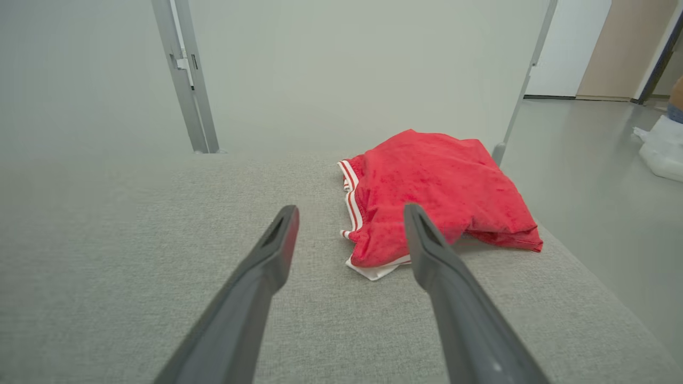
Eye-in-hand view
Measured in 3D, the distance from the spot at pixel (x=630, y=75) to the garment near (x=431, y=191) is 167.7 in.
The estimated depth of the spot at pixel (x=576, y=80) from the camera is 110.6 in.
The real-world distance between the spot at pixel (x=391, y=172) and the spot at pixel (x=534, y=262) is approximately 7.0 in.
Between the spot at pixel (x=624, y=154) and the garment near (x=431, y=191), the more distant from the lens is the spot at pixel (x=624, y=154).
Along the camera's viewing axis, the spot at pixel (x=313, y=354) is 7.4 in out.
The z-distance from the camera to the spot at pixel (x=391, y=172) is 12.0 in.
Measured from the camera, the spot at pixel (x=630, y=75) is 109.1 in away.
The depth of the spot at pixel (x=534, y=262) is 10.7 in.
